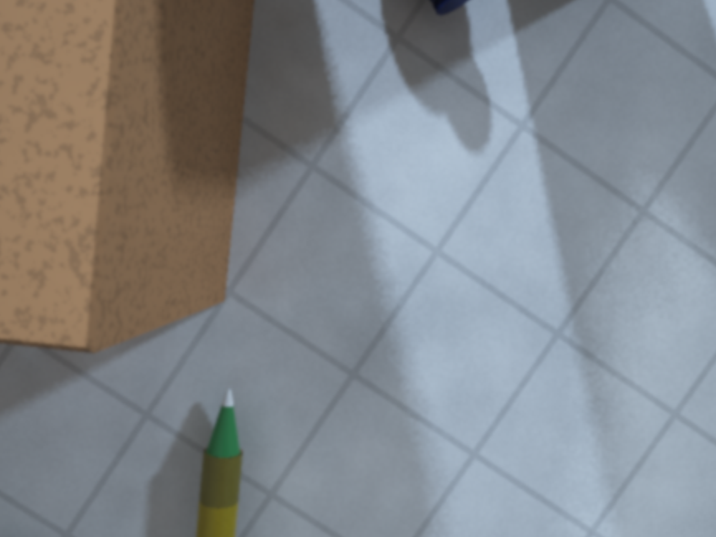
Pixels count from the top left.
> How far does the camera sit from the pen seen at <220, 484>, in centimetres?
around 14.6 centimetres
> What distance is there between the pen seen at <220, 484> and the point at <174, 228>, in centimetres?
around 7.7 centimetres
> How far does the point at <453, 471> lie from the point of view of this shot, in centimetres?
around 15.8 centimetres
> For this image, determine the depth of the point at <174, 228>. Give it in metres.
around 0.101 metres
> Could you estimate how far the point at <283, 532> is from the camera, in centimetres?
around 15.7 centimetres
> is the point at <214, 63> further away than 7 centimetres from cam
yes
